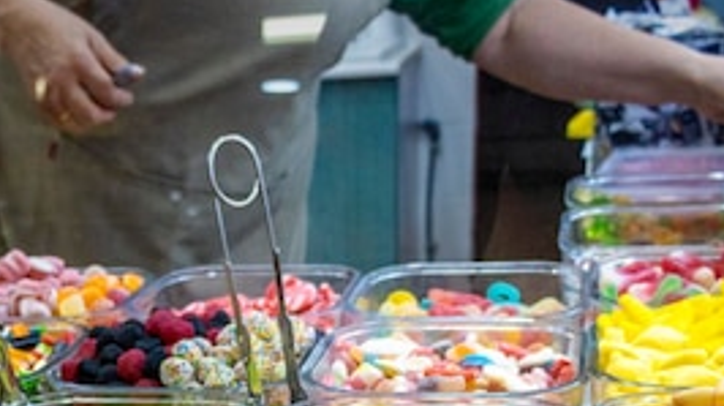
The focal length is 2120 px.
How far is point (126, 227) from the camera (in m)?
2.061
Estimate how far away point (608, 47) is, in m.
1.983
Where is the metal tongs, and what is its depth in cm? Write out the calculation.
Pixel: (273, 265)
Endpoints: (227, 134), (292, 401)
Size in pixels = √((292 − 227)² + (401 − 134)²) = 275 px
True size ≈ 19.4 cm
Depth = focal length × true size ÷ size in pixels = 2120 × 19.4 ÷ 275 = 149.6 cm
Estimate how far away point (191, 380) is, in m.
1.511
